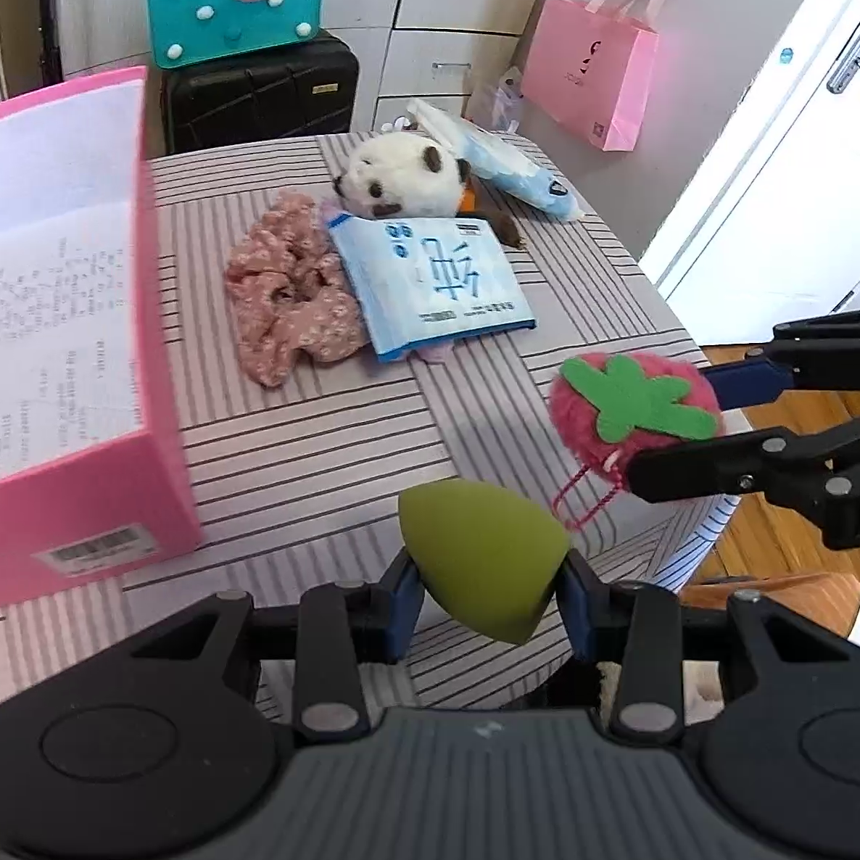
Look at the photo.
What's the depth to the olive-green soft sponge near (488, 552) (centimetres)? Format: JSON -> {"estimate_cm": 13}
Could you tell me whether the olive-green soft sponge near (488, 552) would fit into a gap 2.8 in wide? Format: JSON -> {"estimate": true}
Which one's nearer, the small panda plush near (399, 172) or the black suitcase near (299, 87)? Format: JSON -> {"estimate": "small panda plush"}
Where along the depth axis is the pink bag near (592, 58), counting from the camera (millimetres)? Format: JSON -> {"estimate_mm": 844}
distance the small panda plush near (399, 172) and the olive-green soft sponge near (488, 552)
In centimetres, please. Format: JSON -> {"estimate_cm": 25}
